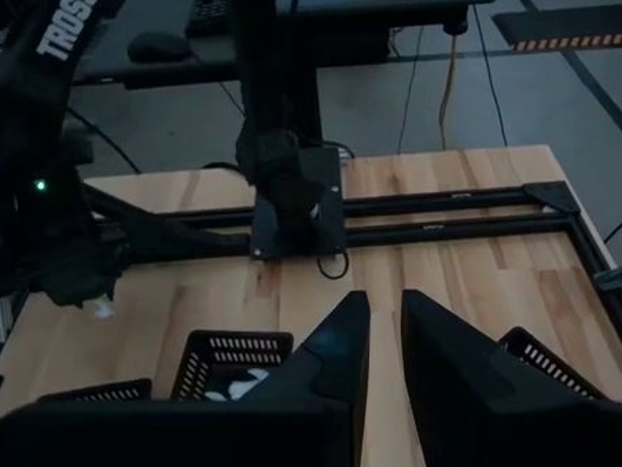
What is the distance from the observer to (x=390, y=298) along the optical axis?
1.803 feet

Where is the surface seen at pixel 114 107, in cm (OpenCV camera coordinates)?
(-107.2, -68.8, 250.6)

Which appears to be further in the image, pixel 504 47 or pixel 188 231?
pixel 504 47

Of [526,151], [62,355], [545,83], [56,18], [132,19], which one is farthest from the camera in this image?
[545,83]

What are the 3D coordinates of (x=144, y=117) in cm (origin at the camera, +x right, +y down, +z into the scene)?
(-87.3, -61.2, 240.7)

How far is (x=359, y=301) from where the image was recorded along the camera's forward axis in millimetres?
99

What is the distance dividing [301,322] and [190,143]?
6.098 ft

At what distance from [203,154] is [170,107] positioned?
0.49 metres

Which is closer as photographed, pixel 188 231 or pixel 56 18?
pixel 56 18

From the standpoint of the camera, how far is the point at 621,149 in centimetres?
204.5

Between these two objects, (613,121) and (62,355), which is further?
(613,121)

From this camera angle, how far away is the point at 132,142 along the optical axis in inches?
89.48

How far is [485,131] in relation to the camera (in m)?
2.20

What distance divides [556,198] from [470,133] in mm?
1711

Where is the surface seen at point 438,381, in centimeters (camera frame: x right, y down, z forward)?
(2.2, 2.5, 7.5)

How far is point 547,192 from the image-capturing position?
61.5 cm

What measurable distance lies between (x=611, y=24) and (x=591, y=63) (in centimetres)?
58.3

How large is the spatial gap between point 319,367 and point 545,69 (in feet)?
9.91

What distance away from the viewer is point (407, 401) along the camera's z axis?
0.47m

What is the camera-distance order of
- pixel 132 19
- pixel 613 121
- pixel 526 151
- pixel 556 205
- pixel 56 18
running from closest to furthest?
pixel 56 18, pixel 556 205, pixel 526 151, pixel 132 19, pixel 613 121

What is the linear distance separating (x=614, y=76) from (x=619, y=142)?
653 millimetres

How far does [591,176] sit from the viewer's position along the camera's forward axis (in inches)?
76.19

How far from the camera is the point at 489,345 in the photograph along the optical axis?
2.92 inches
